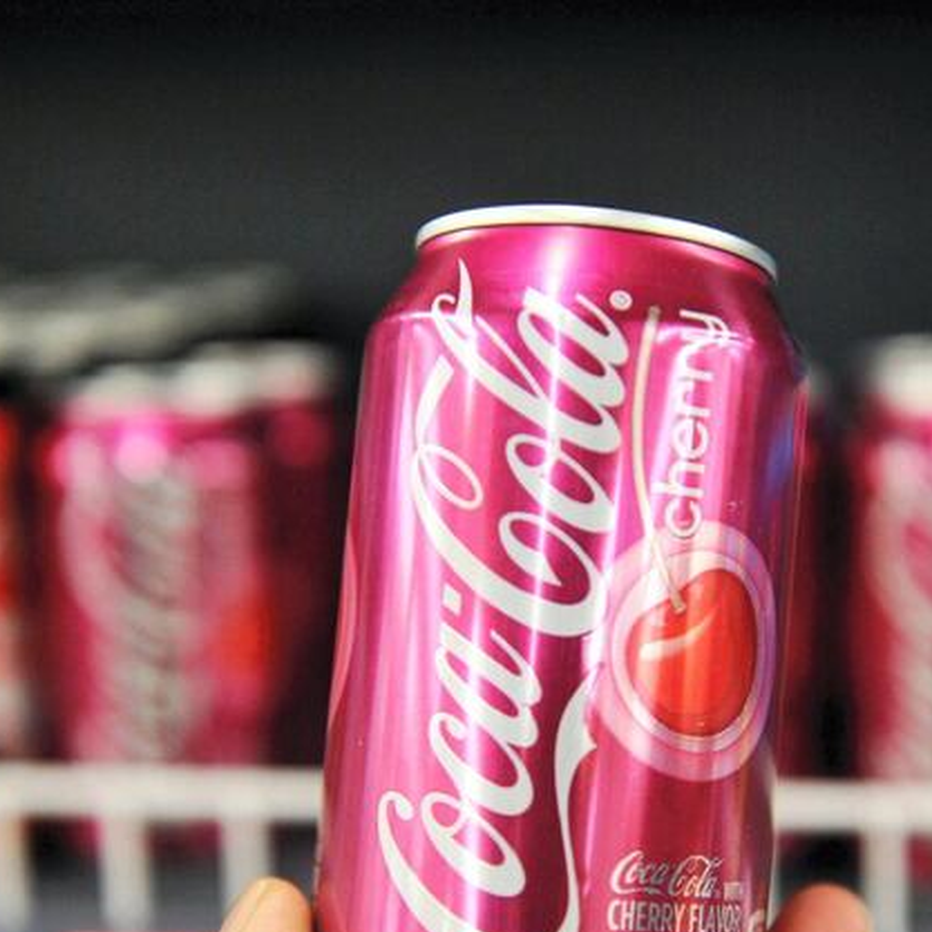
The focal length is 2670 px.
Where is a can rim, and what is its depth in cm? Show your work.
Position in the image: (595, 222)
Endpoints: (421, 226), (774, 258)
Size in the image = √((774 − 421)² + (258 − 226)²) = 354 px
Physical size ≈ 5.1 cm
Distance = focal length × physical size ÷ size in the image = 2670 × 5.1 ÷ 354 = 38.5 cm
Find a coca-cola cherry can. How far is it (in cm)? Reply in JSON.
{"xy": [557, 662], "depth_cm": 37.2}
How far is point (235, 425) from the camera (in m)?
0.52
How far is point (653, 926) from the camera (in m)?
0.38
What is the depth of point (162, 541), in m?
0.52
